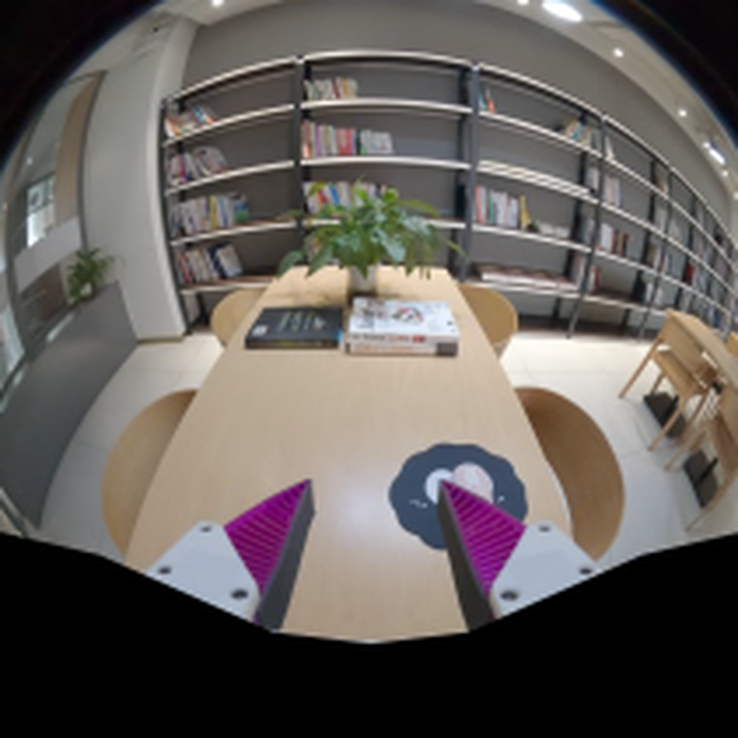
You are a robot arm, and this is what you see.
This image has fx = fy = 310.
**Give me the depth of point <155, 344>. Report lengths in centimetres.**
About 229.4 cm

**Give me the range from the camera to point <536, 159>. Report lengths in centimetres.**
About 165.5 cm

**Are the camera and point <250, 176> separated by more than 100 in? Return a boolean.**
False

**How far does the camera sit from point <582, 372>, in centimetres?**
About 190.7 cm

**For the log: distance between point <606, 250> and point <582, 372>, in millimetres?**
About 1130 mm

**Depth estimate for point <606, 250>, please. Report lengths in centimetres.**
About 185.5 cm

